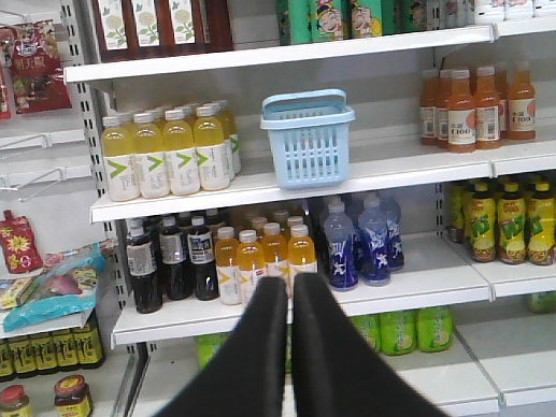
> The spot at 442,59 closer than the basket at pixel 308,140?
Nope.
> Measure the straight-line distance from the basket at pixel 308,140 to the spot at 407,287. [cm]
46.4 cm
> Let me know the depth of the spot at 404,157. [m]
Its depth is about 1.281 m.
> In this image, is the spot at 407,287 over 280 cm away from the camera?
Nope.
